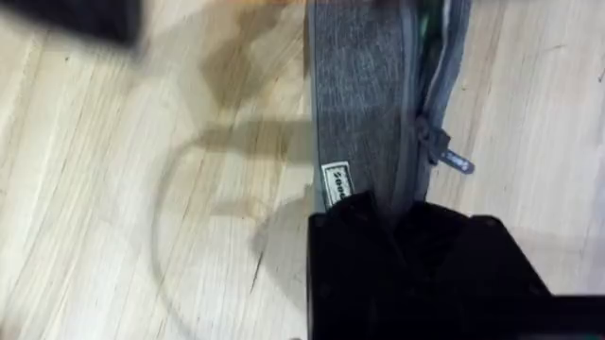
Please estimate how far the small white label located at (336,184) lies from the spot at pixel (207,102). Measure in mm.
about 130 mm
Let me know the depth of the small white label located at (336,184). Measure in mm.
about 213 mm
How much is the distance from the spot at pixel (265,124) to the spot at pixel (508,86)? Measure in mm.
about 189 mm
